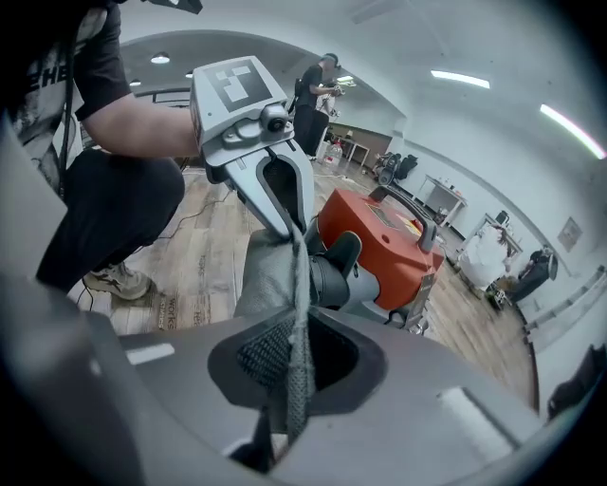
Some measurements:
- Is the spot at pixel (x=392, y=271) out past 30 cm from the camera? Answer yes or no.
= No
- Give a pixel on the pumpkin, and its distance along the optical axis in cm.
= No pumpkin visible
